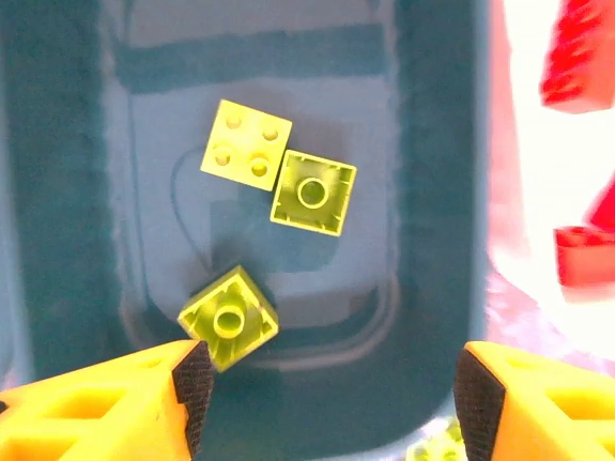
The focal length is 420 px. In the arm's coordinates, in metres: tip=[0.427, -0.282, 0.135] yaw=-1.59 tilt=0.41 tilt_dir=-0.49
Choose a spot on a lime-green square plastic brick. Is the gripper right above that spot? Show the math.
Lime-green square plastic brick: at (314, 187)
Where the gripper would land: (288, 256)
Offset right in the picture: about 0.010 m
Offset up in the picture: about 0.035 m
Picture right, in the arm's axes = (cos(yaw), sin(yaw)) = (cos(-1.59), sin(-1.59)) = (-0.019, -1.000)
Picture up, in the arm's axes = (-sin(yaw), cos(yaw)) = (1.000, -0.019)
Move = offset right * picture right + offset up * picture up = 0.010 * (-0.019, -1.000) + 0.035 * (1.000, -0.019) = (0.035, -0.011) m
Goal = tip + move = (0.427, -0.282) + (0.035, -0.011) = (0.462, -0.293) m
Distance to move = sqrt(0.035^2 + (-0.011)^2) = 0.037 m
Lined up (within 0.02 m)? 0.037 >= 0.02, so no
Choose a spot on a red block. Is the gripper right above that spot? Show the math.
Red block: at (600, 9)
Where the gripper would land: (288, 256)
Offset right in the picture: about 0.142 m
Offset up in the picture: about 0.114 m
Picture right, in the arm's axes = (cos(yaw), sin(yaw)) = (cos(-1.59), sin(-1.59)) = (-0.019, -1.000)
Picture up, in the arm's axes = (-sin(yaw), cos(yaw)) = (1.000, -0.019)
Move = offset right * picture right + offset up * picture up = 0.142 * (-0.019, -1.000) + 0.114 * (1.000, -0.019) = (0.111, -0.144) m
Goal = tip + move = (0.427, -0.282) + (0.111, -0.144) = (0.538, -0.426) m
Distance to move = sqrt(0.111^2 + (-0.144)^2) = 0.182 m
Lined up (within 0.02 m)? 0.182 >= 0.02, so no
